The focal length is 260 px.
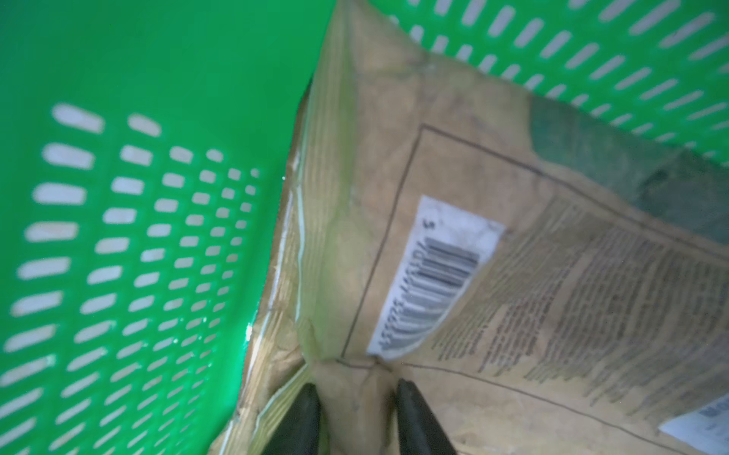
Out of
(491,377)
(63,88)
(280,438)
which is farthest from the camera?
(491,377)

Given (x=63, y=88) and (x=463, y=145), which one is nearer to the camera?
(x=63, y=88)

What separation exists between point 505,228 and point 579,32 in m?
0.047

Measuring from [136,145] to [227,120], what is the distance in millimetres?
22

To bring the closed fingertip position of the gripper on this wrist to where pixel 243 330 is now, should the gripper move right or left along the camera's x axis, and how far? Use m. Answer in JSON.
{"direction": "left", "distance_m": 0.056}

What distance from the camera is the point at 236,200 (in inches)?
3.38

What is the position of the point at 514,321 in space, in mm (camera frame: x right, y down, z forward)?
(58, 27, 95)

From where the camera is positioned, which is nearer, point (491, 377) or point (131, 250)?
point (131, 250)

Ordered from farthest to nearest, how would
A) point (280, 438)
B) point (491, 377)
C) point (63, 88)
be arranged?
point (491, 377)
point (280, 438)
point (63, 88)

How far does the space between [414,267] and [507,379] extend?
66 mm

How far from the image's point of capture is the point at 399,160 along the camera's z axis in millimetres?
69

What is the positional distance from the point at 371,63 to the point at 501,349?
101 mm

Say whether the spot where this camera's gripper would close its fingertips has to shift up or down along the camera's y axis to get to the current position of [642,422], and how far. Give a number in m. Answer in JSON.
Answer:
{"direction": "down", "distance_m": 0.019}

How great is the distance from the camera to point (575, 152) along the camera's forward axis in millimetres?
77

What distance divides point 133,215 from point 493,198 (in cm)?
9.4

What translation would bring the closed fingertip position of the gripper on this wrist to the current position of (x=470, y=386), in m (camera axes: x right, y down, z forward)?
(0.044, 0.003, 0.007)

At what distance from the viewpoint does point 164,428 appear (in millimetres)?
97

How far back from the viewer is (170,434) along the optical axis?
10.1 cm

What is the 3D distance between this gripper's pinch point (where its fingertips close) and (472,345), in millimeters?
44

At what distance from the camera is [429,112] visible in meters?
0.069

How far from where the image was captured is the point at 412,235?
0.241 ft

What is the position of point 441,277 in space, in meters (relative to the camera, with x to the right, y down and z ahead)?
(0.025, 0.010, 0.079)

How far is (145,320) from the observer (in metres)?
0.073

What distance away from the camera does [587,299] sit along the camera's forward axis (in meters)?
0.092

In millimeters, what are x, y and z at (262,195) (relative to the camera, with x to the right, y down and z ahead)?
(-36, -16, 96)

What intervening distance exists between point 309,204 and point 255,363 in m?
0.073
